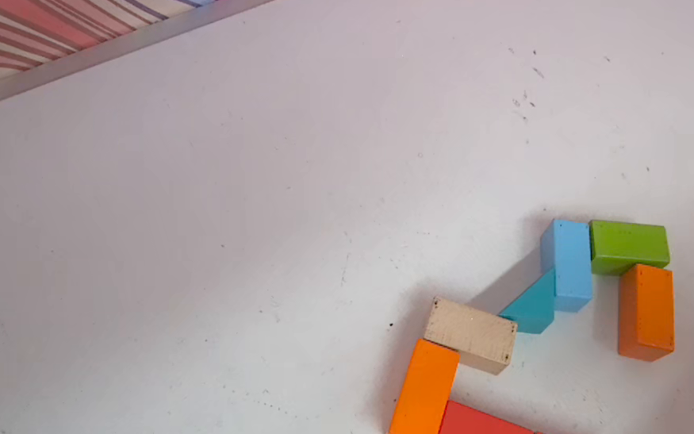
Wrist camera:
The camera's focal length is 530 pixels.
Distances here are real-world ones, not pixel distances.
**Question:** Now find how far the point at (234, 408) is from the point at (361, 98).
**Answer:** 9.6 in

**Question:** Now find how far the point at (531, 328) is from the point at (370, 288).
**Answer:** 4.6 in

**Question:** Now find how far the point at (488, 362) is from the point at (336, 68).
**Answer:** 10.2 in

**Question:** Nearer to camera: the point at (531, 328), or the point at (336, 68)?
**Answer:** The point at (531, 328)

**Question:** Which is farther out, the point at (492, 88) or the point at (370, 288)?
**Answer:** The point at (492, 88)

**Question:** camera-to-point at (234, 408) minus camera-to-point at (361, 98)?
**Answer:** -4.4 in

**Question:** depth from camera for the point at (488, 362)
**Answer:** 13.0 in

